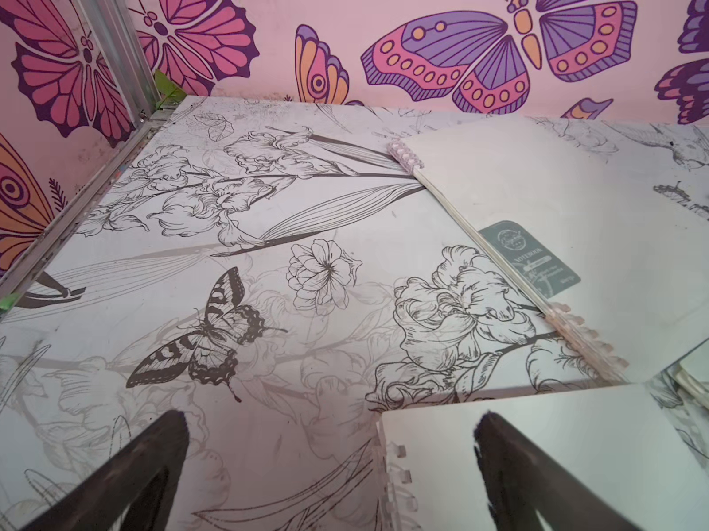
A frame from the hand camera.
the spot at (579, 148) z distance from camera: 34.9 centimeters
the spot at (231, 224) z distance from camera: 23.9 centimeters
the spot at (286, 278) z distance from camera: 21.1 centimeters
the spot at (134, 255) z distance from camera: 21.2 centimeters
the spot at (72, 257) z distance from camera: 20.6 centimeters
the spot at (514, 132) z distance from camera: 35.6 centimeters
